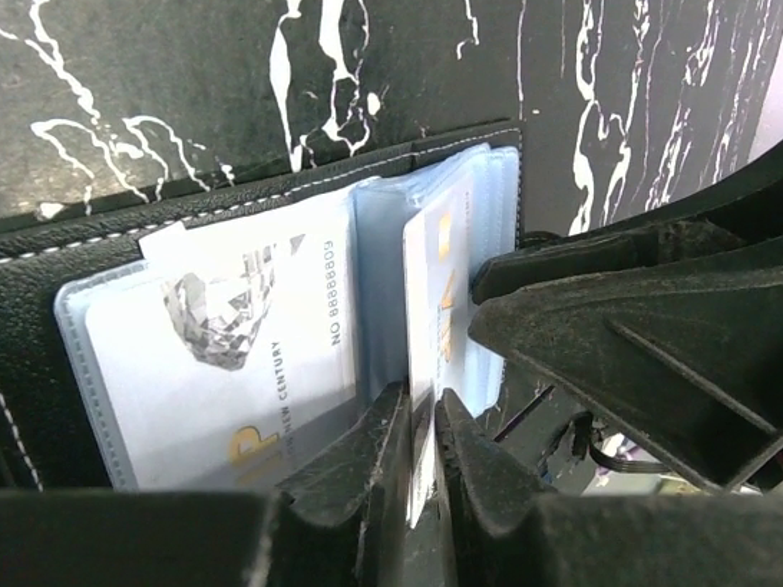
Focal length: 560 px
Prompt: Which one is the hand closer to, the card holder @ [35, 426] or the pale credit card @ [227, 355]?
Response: The pale credit card

